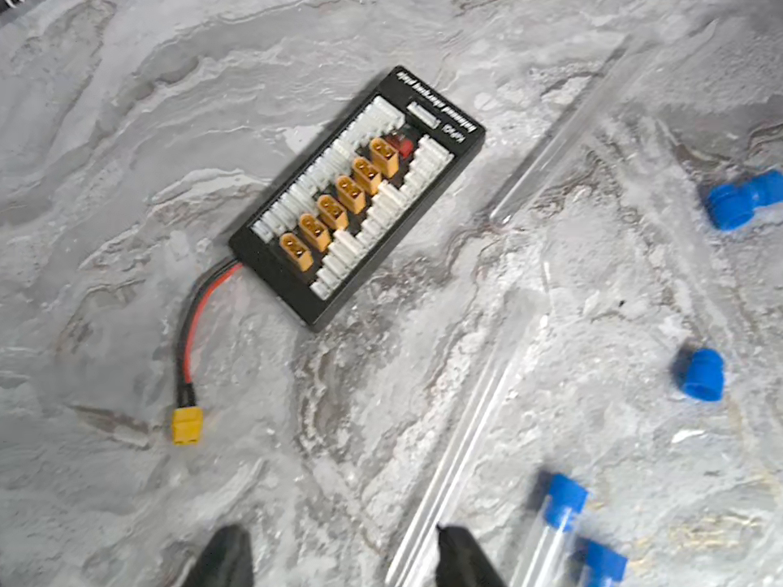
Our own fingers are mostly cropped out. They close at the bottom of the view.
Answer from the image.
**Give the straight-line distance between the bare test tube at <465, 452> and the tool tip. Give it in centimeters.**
18.3 cm

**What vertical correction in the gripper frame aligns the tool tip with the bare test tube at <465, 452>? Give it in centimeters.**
down by 11.2 cm

